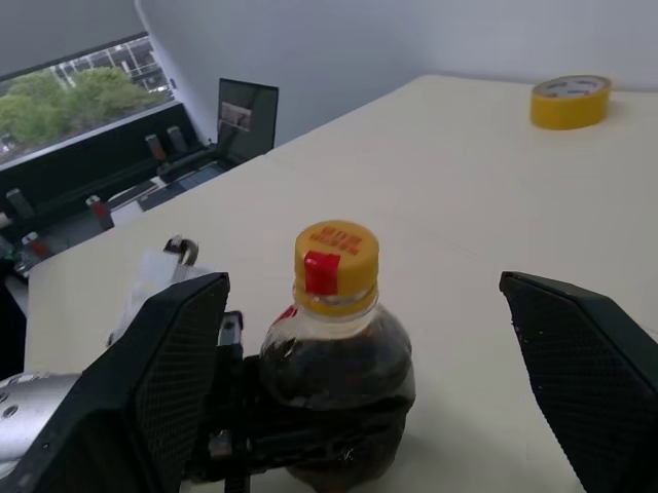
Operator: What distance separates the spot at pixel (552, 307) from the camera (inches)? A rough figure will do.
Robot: 3 in
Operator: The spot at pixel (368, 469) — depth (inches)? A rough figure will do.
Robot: 8 in
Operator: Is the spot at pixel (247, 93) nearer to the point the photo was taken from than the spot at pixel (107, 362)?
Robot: no
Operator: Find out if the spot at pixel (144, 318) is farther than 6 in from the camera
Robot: no
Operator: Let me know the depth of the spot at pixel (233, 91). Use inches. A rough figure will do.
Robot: 38 in
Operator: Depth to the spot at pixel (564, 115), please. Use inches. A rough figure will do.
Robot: 20 in
